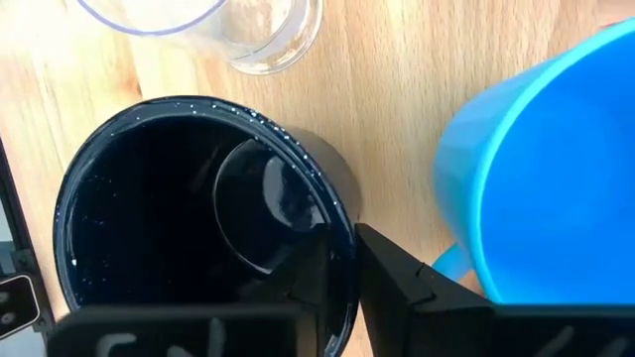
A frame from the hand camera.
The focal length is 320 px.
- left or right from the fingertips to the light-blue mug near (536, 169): Right.
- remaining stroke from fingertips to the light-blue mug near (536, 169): 45 mm.
